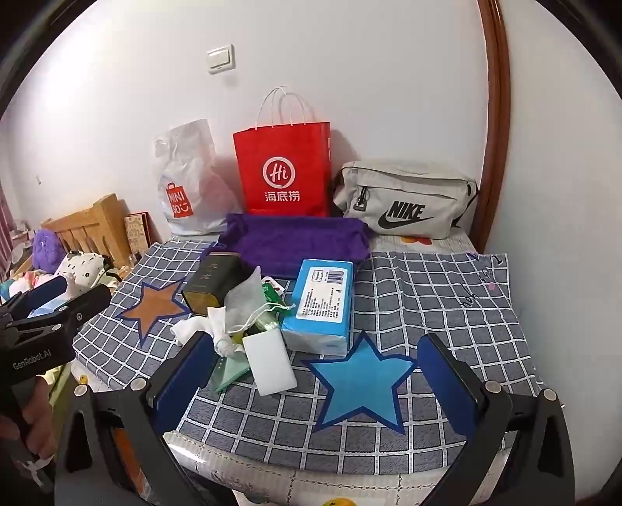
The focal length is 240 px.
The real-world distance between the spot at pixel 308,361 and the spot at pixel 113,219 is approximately 42 inches.
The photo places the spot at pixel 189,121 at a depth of 24 inches.
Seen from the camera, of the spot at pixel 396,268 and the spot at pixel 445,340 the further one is the spot at pixel 396,268.
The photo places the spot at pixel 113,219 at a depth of 30 inches.
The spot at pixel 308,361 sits 13 inches from the camera.
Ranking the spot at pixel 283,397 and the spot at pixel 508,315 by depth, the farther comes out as the spot at pixel 508,315.
